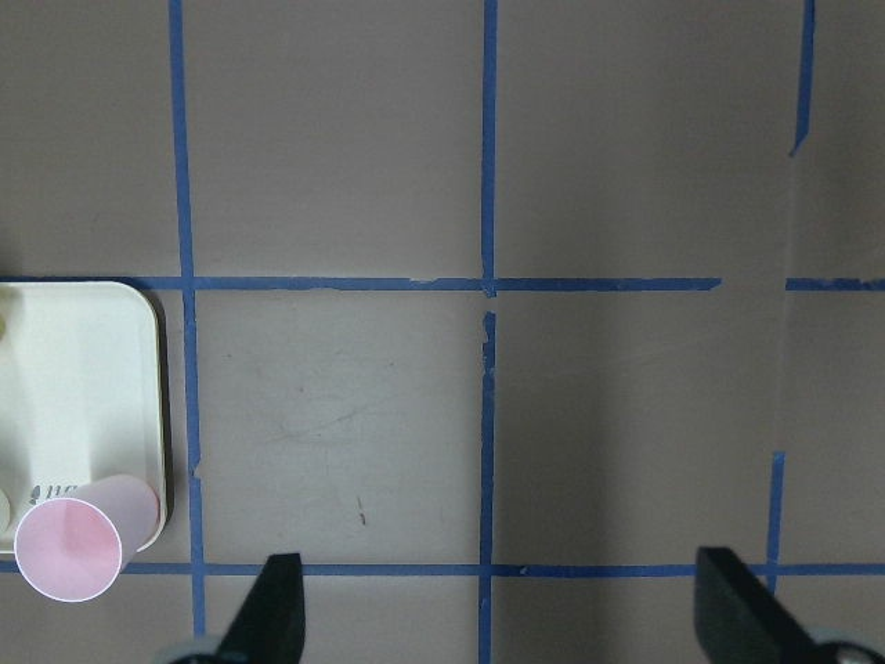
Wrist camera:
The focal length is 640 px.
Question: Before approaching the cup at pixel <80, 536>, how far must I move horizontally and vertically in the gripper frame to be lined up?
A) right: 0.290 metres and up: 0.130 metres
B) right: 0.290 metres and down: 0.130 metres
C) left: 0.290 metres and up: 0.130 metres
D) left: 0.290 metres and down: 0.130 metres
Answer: D

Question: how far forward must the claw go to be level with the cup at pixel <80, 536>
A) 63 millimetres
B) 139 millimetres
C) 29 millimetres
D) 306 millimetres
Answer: D

